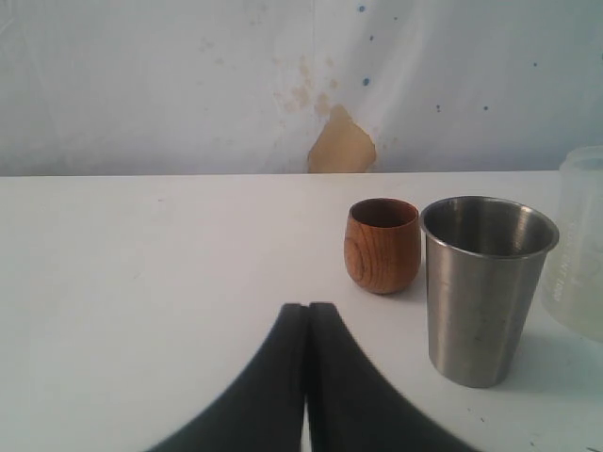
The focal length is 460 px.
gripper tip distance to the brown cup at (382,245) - 29.5 centimeters
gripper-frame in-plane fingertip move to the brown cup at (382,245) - right: 7.0 centimeters / down: 10.3 centimeters
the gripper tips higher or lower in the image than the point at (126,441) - higher
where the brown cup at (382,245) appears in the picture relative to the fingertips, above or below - above
